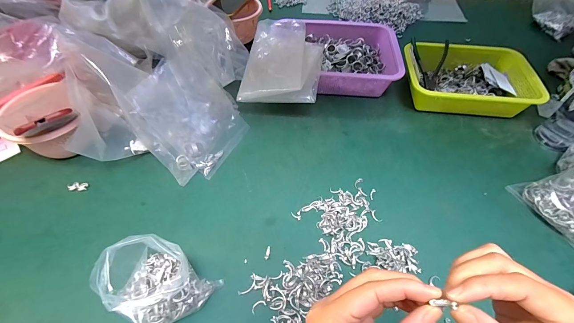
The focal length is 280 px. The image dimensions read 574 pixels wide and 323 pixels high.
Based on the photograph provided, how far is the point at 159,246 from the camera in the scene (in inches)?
13.94

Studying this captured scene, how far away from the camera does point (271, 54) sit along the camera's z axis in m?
0.595

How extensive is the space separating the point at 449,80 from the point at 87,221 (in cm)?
81.2

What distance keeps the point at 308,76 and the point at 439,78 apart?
14.27 inches

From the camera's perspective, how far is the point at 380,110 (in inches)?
25.50

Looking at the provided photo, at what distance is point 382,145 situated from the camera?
0.581 metres

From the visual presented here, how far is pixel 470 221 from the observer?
483 mm

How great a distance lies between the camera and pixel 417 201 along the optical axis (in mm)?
503

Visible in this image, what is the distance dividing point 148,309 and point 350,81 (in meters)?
0.559

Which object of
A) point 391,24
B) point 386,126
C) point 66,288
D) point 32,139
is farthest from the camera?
point 391,24

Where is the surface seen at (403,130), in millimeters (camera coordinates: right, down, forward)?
(248, -67, 606)

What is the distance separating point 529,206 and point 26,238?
32.81 inches

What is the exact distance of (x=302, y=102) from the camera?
559 mm

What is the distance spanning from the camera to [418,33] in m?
1.046

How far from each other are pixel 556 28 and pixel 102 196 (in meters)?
1.282

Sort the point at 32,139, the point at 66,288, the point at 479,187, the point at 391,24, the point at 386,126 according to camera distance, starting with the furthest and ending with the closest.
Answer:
the point at 391,24
the point at 386,126
the point at 479,187
the point at 32,139
the point at 66,288

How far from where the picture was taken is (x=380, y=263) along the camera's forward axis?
1.396 feet

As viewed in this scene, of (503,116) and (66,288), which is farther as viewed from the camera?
(503,116)

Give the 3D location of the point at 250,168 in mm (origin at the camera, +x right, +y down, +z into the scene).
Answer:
(-69, 13, 538)

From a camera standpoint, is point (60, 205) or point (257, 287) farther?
point (60, 205)

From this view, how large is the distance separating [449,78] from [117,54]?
782mm

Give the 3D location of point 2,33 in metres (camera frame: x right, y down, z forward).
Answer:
(-0.591, -0.267, 0.591)

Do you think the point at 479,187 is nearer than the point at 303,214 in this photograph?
No
